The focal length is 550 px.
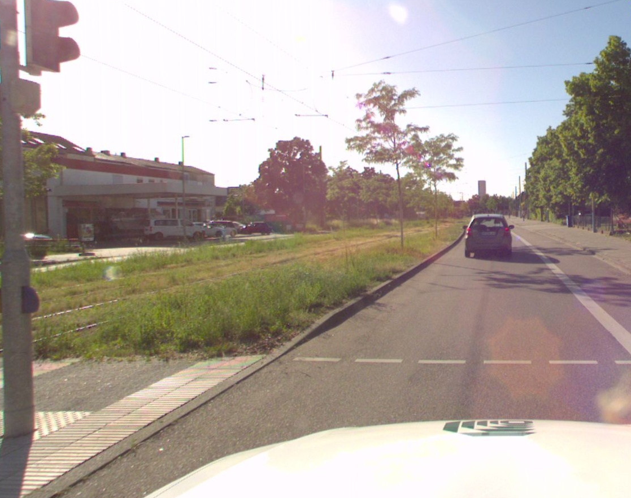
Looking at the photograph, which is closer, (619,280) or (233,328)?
(233,328)

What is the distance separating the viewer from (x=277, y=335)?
7.34m

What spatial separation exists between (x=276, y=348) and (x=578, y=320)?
4172 mm

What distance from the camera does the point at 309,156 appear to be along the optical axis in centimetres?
7688

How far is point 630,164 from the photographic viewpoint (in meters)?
25.4

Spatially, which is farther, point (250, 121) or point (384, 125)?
point (250, 121)

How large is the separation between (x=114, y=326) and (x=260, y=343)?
2.43 m

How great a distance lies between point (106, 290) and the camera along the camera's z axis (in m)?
14.0

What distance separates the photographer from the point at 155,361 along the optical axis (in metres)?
6.77

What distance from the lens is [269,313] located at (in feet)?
26.7

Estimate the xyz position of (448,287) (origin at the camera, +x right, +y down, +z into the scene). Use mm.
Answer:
(2827, 833, 11425)

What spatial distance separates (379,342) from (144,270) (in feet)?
46.8

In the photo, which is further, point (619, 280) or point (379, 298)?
point (619, 280)

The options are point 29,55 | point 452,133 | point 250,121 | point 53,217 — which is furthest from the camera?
point 53,217

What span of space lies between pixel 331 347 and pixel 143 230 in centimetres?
4985

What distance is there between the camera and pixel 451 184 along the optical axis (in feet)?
100

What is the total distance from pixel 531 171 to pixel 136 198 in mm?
44518

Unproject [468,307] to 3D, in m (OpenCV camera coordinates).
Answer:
(2.52, 0.98, 8.86)

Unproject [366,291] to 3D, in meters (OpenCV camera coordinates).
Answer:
(1.03, 0.80, 10.70)

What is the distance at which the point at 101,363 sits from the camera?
6.85 meters

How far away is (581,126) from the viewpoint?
26620mm

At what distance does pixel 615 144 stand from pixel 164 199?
49037mm

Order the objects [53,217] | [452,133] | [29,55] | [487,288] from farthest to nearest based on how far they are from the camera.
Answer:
[53,217] > [452,133] > [487,288] > [29,55]
